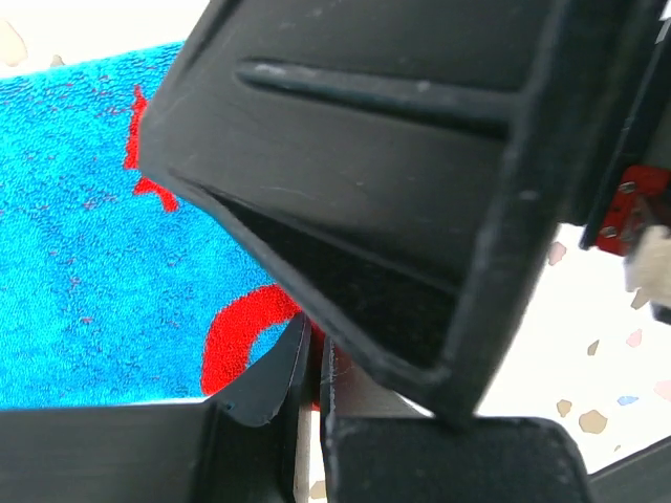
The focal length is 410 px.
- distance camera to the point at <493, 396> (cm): 20.6
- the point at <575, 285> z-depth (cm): 18.6
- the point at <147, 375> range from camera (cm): 16.4
